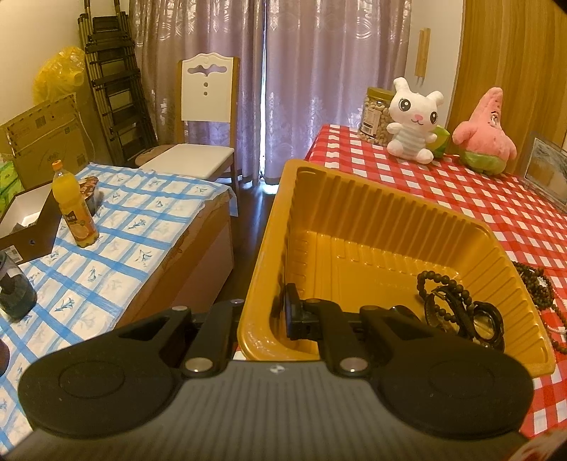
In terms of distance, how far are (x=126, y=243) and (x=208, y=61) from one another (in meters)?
1.074

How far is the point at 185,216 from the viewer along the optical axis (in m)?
0.785

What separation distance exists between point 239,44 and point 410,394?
1708mm

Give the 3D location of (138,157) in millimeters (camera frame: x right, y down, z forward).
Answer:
(-1002, -479, 1686)

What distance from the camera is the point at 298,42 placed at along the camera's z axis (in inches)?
49.61

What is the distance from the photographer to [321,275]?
234mm

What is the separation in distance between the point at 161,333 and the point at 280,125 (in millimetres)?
1645

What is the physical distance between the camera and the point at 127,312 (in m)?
0.518

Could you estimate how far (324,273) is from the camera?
0.775ft

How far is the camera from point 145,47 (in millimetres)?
1457

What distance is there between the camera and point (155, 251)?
26.06 inches

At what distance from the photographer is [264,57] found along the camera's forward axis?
135.1 centimetres

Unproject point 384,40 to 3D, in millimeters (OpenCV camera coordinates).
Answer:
(598, -1019, 1121)

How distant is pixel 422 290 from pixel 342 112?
145.9cm

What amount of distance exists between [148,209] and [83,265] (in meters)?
0.298

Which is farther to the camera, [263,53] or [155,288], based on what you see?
[263,53]

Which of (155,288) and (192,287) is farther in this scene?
(192,287)

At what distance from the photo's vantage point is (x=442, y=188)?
18.12 inches

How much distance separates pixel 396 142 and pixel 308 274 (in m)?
0.437

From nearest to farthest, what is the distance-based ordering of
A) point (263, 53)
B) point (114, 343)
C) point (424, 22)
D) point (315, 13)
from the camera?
point (114, 343) → point (424, 22) → point (315, 13) → point (263, 53)

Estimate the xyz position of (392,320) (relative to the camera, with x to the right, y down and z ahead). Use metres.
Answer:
(0.039, 0.032, 0.079)

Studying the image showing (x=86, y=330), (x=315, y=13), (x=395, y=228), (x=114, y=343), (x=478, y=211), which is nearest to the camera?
(x=114, y=343)

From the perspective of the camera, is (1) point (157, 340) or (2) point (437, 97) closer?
(1) point (157, 340)
